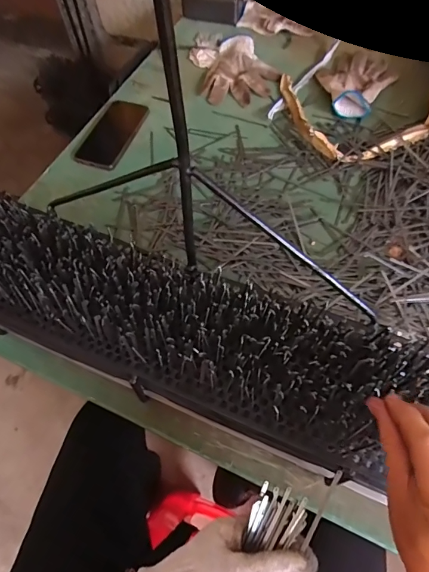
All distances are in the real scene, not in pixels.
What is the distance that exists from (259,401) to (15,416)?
0.93 meters

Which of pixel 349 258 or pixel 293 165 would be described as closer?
pixel 349 258

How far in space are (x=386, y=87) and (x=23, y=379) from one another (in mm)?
1147

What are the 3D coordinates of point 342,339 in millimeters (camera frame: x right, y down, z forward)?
(119, 49, 368)

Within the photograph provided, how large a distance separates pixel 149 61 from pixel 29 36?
107.1 centimetres

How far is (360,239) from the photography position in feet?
1.89

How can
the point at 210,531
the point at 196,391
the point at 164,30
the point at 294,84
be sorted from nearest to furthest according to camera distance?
the point at 164,30
the point at 210,531
the point at 196,391
the point at 294,84

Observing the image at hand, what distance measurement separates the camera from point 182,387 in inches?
15.58

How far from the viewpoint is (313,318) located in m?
0.38

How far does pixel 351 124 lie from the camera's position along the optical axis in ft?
2.32

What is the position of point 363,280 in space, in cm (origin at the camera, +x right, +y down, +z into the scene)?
(19.9, -0.7, 52.8)

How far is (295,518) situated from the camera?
32.2cm

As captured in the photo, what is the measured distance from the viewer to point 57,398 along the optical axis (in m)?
1.09

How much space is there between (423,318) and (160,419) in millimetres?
348

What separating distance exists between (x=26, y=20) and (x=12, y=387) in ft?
4.53

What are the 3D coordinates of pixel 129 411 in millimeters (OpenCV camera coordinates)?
(-101, 150, 469)

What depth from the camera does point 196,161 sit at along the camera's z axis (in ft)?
2.20

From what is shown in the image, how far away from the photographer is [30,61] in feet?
5.15

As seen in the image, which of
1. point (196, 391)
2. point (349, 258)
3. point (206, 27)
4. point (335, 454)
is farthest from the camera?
point (206, 27)

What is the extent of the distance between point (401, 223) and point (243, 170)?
0.26 meters

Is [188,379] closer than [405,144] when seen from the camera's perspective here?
Yes

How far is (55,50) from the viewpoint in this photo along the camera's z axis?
5.173ft

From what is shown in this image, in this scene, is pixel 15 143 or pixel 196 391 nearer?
pixel 196 391
